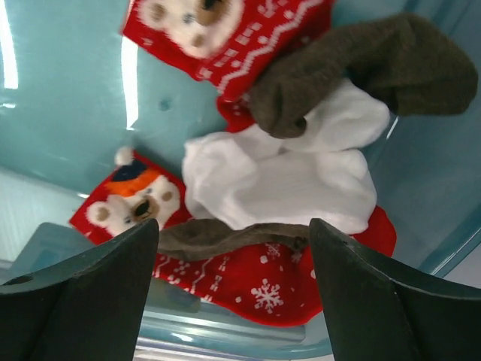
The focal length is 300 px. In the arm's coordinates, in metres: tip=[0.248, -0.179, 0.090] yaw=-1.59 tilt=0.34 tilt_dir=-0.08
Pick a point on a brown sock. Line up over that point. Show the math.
Brown sock: pixel (353, 71)
Going straight down, the gripper lands at: (232, 193)
Offset right in the image ≈ 0.068 m
Offset up in the image ≈ 0.063 m
Image right, in the arm's axes = (cos(yaw), sin(yaw)) = (cos(-1.59), sin(-1.59)) = (-0.019, -1.000)
Image up, in the arm's axes = (-sin(yaw), cos(yaw)) = (1.000, -0.019)
Move = offset right × image right + offset up × image up = 0.068 × (-0.019, -1.000) + 0.063 × (1.000, -0.019) = (0.062, -0.069) m
Target = tip + move = (0.248, -0.179) + (0.062, -0.069) = (0.310, -0.248) m
Distance to move = √(0.062² + (-0.069)²) = 0.093 m
Lined up to begin with (within 0.02 m)? 0.093 ≥ 0.02, so no
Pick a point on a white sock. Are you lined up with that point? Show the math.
White sock: pixel (285, 181)
Going straight down, the gripper lands at: (232, 193)
Offset right in the image ≈ 0.035 m
Offset up in the image ≈ -0.003 m
Image right, in the arm's axes = (cos(yaw), sin(yaw)) = (cos(-1.59), sin(-1.59)) = (-0.019, -1.000)
Image up, in the arm's axes = (-sin(yaw), cos(yaw)) = (1.000, -0.019)
Move = offset right × image right + offset up × image up = 0.035 × (-0.019, -1.000) + (-0.003) × (1.000, -0.019) = (-0.004, -0.035) m
Target = tip + move = (0.248, -0.179) + (-0.004, -0.035) = (0.244, -0.214) m
Distance to move = √((-0.004)² + (-0.035)²) = 0.035 m
Lined up (within 0.02 m)? 0.035 ≥ 0.02, so no
